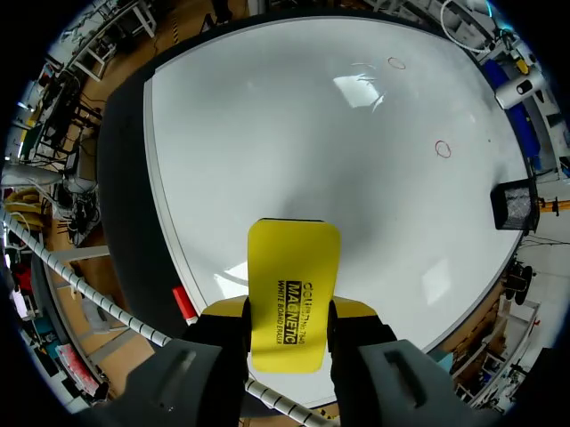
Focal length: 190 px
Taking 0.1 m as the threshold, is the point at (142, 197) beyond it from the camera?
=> yes
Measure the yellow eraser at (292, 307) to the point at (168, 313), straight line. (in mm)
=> 182 mm
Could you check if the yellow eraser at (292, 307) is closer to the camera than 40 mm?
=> no
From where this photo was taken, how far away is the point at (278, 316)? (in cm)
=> 9.1 cm
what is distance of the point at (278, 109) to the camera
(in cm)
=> 17.8 cm
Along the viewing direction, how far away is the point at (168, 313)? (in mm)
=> 171 mm
